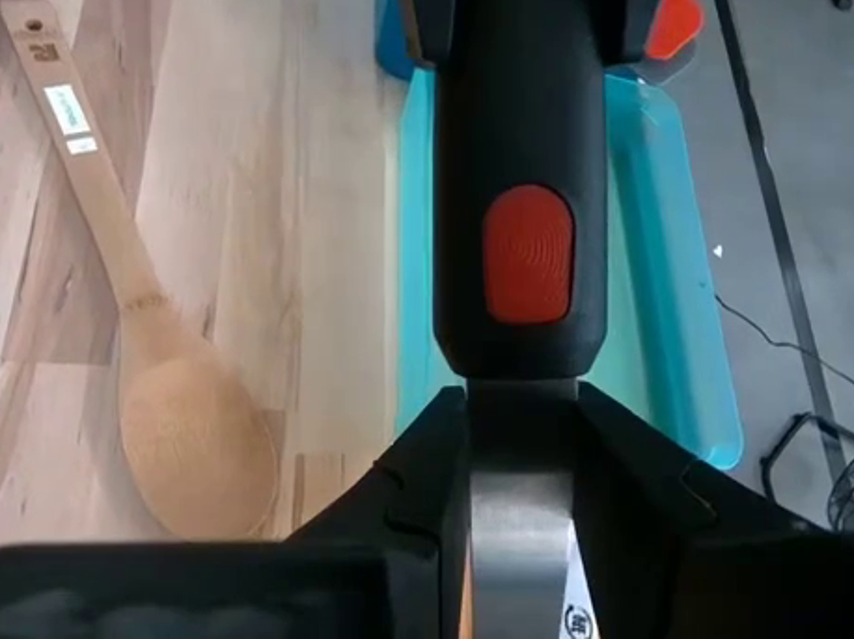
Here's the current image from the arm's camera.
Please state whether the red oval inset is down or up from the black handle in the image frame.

Down.

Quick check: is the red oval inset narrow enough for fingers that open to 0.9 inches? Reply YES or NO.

YES.

